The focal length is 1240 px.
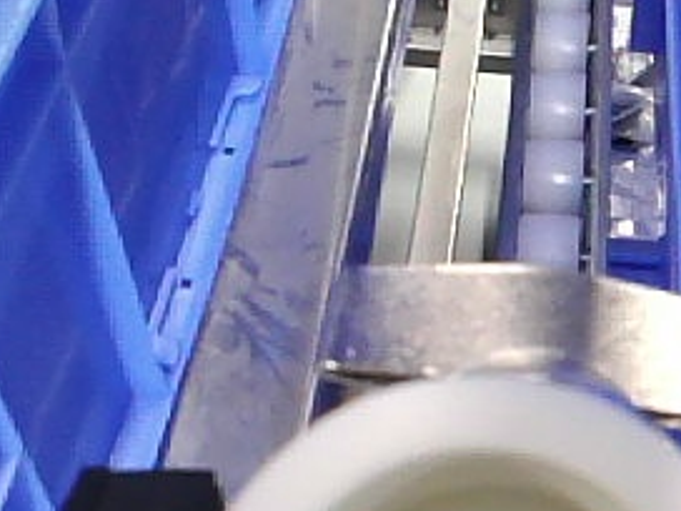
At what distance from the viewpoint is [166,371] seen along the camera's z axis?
15.38 inches

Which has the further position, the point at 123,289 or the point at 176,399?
the point at 123,289

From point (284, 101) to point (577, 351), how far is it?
0.749ft

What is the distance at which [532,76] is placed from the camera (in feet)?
1.57

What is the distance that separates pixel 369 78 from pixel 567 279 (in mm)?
222

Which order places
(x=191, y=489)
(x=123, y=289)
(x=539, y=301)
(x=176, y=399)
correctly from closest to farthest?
(x=191, y=489), (x=539, y=301), (x=176, y=399), (x=123, y=289)

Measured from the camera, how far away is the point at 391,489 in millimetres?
87

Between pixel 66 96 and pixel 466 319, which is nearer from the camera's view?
pixel 466 319

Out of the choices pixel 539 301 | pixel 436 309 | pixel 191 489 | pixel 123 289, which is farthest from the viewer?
pixel 123 289

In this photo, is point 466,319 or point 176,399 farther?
point 176,399

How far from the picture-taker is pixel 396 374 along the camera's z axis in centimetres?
25.1

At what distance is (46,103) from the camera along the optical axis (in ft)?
0.91

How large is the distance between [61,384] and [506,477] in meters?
0.25

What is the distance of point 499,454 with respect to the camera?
87mm

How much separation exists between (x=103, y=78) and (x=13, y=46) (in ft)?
0.26

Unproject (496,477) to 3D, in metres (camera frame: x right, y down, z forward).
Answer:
(0.011, 0.016, 0.087)

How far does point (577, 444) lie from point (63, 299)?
246 millimetres

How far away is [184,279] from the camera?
16.72 inches

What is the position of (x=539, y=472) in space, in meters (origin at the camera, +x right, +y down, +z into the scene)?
(0.014, 0.015, 0.086)

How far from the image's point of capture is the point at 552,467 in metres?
0.09

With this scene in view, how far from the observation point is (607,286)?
16.8 cm

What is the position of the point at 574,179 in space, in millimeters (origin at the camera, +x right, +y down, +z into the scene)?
(82, -27, 430)
